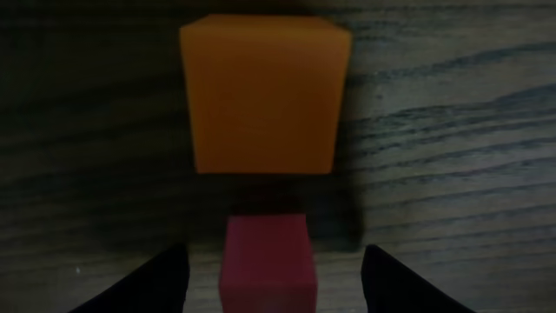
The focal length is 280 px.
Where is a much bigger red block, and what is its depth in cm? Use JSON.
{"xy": [267, 277], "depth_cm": 7.1}
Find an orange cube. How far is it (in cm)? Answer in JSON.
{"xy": [265, 61], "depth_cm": 4.3}
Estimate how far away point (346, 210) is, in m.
0.094
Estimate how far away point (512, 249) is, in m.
0.106
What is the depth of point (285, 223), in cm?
8.8
